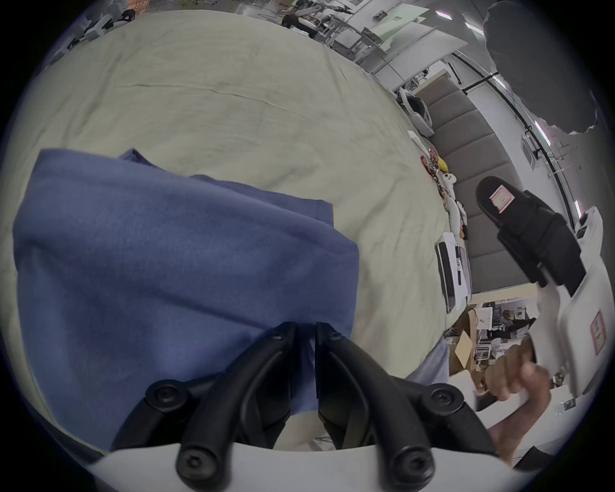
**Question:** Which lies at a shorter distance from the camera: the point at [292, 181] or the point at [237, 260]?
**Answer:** point at [237, 260]

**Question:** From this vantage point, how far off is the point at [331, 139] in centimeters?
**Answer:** 21.6

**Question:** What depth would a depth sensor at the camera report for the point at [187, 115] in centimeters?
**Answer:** 11.6

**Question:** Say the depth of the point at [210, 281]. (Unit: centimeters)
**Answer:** 9.7

